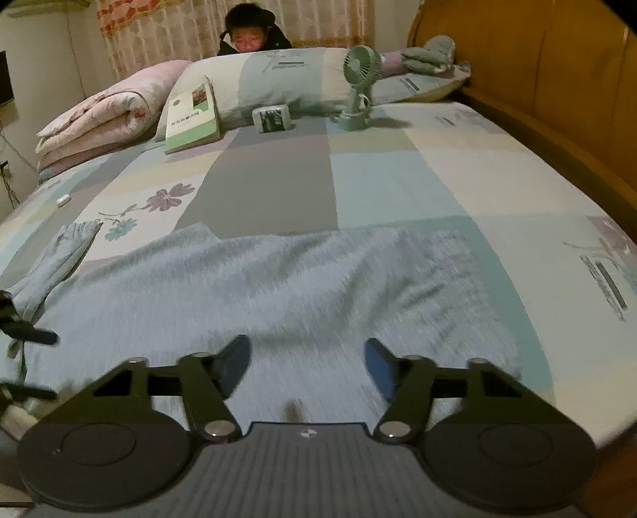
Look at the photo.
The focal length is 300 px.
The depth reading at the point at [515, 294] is 23.4cm.
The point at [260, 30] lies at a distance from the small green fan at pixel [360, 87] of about 81.9cm.
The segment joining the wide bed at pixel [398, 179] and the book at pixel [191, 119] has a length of 63.0cm.
